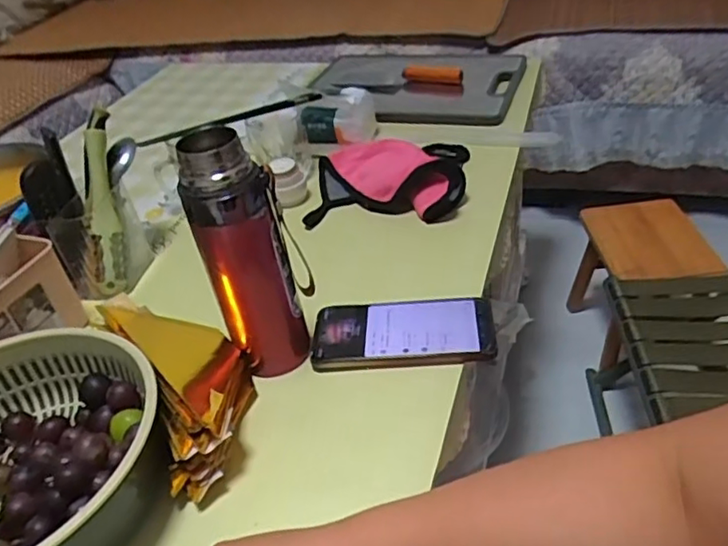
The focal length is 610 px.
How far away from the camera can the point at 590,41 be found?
1333 mm

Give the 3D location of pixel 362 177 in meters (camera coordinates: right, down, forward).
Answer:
(-0.001, -0.124, 0.797)

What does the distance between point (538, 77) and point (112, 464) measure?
92.0 cm

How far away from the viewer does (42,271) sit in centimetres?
59.2

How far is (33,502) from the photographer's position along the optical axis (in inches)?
17.75

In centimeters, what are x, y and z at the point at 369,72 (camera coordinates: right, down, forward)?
(1.2, -38.4, 116.9)

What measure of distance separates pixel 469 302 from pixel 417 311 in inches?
1.94

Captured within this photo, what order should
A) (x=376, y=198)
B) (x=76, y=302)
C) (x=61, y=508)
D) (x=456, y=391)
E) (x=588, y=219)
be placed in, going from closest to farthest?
1. (x=61, y=508)
2. (x=456, y=391)
3. (x=76, y=302)
4. (x=376, y=198)
5. (x=588, y=219)

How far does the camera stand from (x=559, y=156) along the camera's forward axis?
52.64 inches

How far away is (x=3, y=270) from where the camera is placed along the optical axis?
2.029ft

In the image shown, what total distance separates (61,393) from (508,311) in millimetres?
684

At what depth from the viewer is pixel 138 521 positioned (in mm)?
449

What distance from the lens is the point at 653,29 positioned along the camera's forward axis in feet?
4.35

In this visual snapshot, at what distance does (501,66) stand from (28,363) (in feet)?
2.63

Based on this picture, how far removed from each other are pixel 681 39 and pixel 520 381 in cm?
83.6

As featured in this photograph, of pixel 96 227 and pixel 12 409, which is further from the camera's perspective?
pixel 96 227

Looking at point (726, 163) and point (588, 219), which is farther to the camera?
point (726, 163)

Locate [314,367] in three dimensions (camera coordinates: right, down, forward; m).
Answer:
(-0.044, 0.083, 0.541)

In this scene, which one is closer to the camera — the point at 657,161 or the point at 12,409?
the point at 12,409

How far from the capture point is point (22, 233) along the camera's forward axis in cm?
62.1

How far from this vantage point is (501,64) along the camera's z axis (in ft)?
3.28

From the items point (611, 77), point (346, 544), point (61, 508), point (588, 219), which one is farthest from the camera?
point (611, 77)

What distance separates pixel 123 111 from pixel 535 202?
0.95 metres
